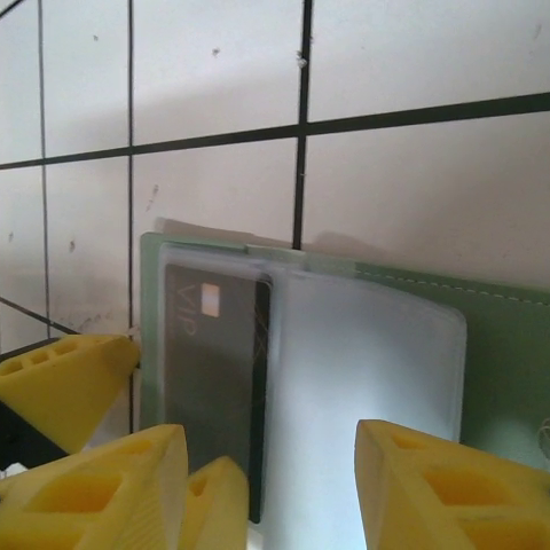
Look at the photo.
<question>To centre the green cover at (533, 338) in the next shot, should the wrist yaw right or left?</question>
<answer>right</answer>
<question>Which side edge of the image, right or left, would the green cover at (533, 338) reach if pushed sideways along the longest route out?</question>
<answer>left</answer>
